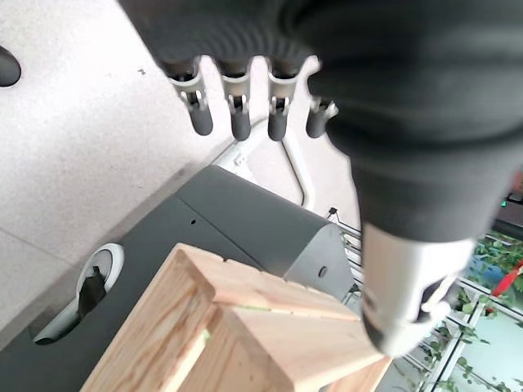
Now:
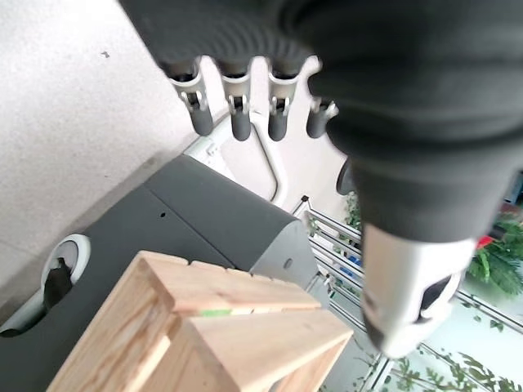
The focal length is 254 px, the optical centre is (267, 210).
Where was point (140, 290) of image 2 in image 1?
[178, 281]
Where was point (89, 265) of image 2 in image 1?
[122, 273]
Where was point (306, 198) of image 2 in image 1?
[334, 211]
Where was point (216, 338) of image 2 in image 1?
[261, 330]
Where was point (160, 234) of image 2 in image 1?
[191, 241]
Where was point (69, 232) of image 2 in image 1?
[104, 241]
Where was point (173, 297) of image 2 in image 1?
[213, 286]
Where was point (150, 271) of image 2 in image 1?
[189, 262]
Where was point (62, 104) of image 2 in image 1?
[102, 119]
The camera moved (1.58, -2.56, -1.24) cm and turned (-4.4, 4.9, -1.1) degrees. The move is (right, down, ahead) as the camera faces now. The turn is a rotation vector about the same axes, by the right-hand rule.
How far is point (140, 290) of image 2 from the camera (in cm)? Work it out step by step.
Match in image 1: (178, 281)
Lens distortion: small
Corrected for the turn = (178, 281) rotated by (4.4, -4.9, 1.1) degrees = (153, 260)
Parallax in y = 260 - 290 = -30 px
Pixels from centre = 260 - 210 = 50 px
Depth = (focal length * move down - pixels from centre * move ahead) / parallax = (254 * (-2.56) - 50 * (-1.24)) / (-30) = (-650.24 - (-62)) / (-30) = -588.24 / (-30) = 19.6 cm
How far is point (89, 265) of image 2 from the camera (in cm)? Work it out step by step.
Match in image 1: (122, 273)
Lens distortion: small
Corrected for the turn = (122, 273) rotated by (4.4, -4.9, 1.1) degrees = (93, 252)
Parallax in y = 252 - 265 = -13 px
Pixels from centre = 252 - 210 = 42 px
Depth = (focal length * move down - pixels from centre * move ahead) / parallax = (254 * (-2.56) - 42 * (-1.24)) / (-13) = (-650.24 - (-52.08)) / (-13) = -598.16 / (-13) = 46.0 cm
